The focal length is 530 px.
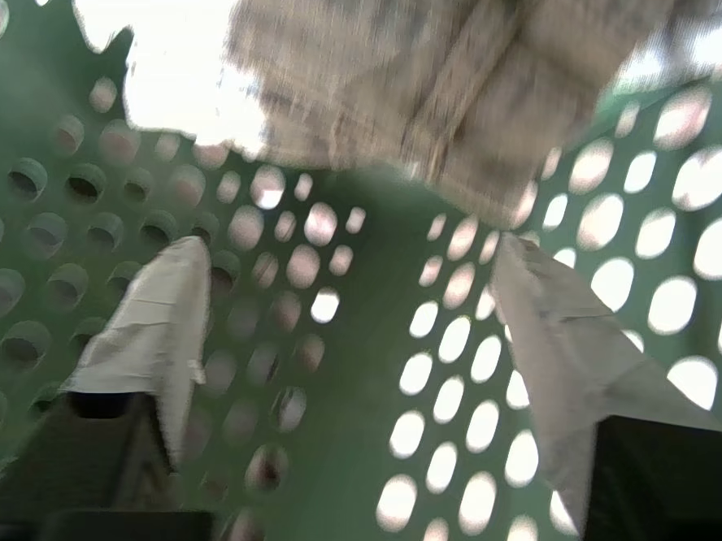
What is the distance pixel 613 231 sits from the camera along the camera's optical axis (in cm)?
21.3

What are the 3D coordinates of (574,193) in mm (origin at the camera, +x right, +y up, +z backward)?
(91, 33, -237)

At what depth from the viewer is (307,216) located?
30.1 centimetres

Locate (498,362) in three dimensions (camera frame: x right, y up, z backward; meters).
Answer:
(0.058, -0.040, -0.231)

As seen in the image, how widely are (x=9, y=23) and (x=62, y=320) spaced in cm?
12.8

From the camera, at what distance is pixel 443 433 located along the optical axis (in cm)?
23.5

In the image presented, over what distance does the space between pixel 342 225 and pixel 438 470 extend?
148 mm

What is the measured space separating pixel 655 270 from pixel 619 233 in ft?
0.075

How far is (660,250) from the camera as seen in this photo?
7.67 inches

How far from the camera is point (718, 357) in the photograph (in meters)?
0.165

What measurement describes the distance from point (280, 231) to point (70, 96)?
0.122 meters

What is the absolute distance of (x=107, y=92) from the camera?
0.243m

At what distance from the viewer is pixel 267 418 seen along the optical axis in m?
0.247

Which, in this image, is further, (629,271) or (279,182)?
(279,182)

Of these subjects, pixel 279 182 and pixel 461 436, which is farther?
pixel 279 182

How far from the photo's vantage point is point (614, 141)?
9.12 inches

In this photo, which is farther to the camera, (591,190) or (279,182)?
(279,182)

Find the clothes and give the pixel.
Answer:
(437, 89)
